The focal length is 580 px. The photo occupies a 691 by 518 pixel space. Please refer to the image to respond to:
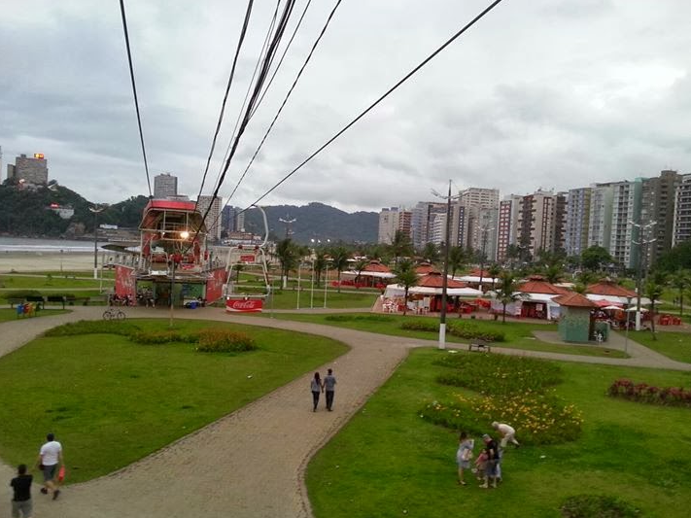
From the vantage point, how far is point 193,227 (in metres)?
46.3

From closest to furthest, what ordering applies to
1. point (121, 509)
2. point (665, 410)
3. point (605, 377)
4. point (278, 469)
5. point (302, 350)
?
point (121, 509)
point (278, 469)
point (665, 410)
point (605, 377)
point (302, 350)

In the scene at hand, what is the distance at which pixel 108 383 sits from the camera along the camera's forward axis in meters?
18.0

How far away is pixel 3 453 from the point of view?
1194cm

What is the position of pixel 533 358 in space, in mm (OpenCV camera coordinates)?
(7932, 4198, 24359)

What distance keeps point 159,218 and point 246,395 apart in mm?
30487

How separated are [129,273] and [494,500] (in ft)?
123

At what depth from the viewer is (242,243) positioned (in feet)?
115

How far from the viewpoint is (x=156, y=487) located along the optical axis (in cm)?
1057

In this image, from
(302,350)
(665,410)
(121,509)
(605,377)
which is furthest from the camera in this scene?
(302,350)

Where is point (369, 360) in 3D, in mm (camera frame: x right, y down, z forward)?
(992, 4132, 23533)

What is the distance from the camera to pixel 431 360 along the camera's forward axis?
23.4m

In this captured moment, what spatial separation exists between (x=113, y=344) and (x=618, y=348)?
2594 centimetres

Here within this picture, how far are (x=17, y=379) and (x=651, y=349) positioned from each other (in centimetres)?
3063

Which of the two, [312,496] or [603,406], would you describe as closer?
[312,496]

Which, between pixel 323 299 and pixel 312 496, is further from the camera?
pixel 323 299

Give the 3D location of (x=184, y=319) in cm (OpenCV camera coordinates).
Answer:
(-976, 365, 3489)

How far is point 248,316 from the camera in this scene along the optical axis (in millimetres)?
37662

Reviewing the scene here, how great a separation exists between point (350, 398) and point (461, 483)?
21.8ft

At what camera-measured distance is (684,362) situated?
27649mm

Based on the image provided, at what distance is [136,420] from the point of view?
14.5 metres

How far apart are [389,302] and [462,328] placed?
1404cm
